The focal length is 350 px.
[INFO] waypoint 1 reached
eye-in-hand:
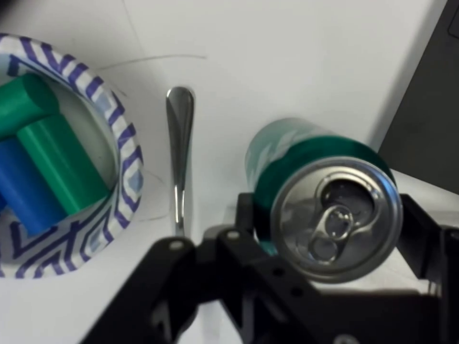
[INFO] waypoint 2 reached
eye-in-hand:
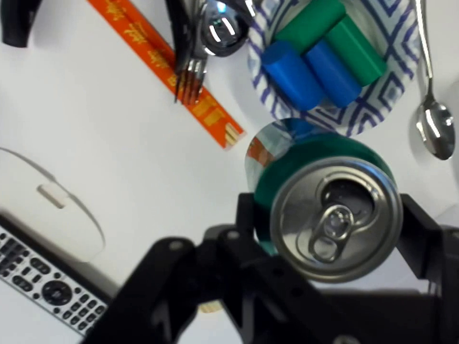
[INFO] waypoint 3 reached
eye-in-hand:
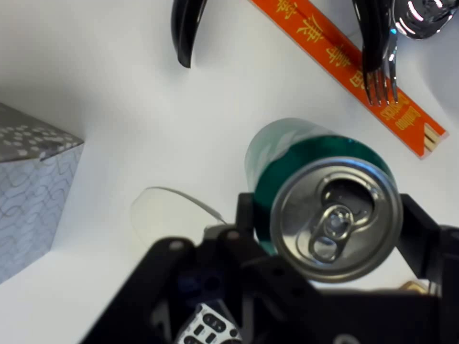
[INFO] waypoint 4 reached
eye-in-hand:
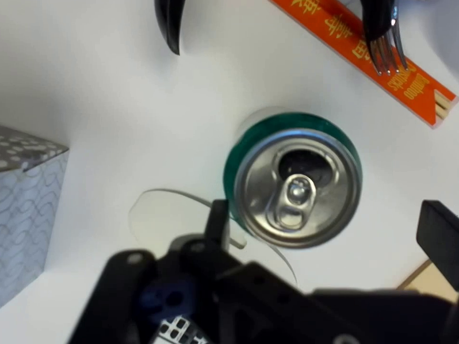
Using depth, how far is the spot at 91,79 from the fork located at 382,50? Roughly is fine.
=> roughly 21cm
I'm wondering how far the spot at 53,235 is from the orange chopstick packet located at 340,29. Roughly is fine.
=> roughly 28cm
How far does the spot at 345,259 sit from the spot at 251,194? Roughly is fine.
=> roughly 14cm
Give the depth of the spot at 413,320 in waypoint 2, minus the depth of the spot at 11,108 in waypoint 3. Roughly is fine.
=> -22cm
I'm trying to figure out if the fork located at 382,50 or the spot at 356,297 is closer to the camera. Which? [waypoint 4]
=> the spot at 356,297
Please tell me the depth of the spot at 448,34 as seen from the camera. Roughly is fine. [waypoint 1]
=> roughly 23cm
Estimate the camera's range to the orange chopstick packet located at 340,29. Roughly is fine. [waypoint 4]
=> roughly 25cm
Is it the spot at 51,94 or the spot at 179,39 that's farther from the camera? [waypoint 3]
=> the spot at 51,94
